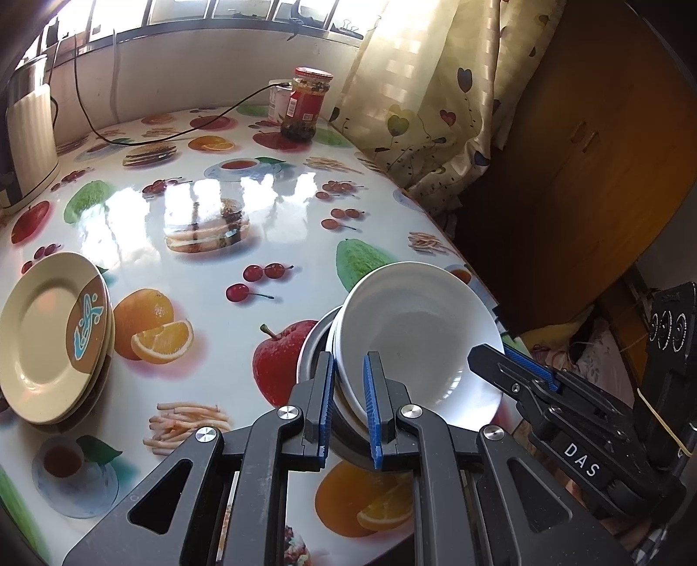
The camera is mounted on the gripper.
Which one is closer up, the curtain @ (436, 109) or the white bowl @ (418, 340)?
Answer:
white bowl
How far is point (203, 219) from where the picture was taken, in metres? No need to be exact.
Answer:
0.25
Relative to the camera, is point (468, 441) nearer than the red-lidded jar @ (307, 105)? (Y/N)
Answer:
Y
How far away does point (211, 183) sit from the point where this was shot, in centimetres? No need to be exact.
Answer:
29
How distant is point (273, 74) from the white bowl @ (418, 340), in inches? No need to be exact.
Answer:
26
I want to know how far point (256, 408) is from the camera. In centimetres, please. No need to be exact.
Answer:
17
